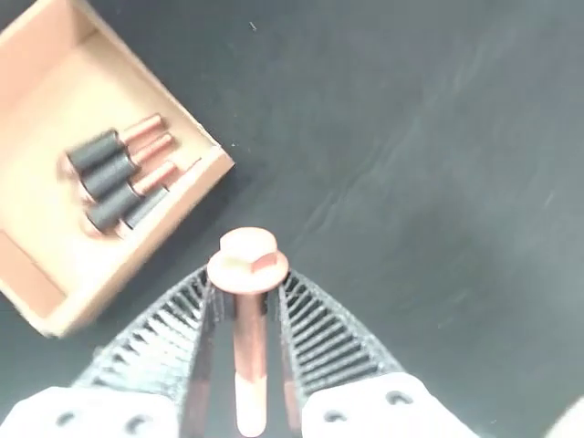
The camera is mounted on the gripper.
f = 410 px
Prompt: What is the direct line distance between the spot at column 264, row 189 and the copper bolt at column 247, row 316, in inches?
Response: Straight line: 6.5 in.

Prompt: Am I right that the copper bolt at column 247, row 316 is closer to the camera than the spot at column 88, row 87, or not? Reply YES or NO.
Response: YES.

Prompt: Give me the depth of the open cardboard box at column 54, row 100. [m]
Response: I'd estimate 0.290 m.

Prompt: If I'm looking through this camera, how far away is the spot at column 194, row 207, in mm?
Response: Looks like 283 mm.

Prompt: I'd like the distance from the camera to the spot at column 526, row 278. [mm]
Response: I'd say 258 mm.

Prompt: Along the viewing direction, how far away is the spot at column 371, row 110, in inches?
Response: Depth: 10.9 in.

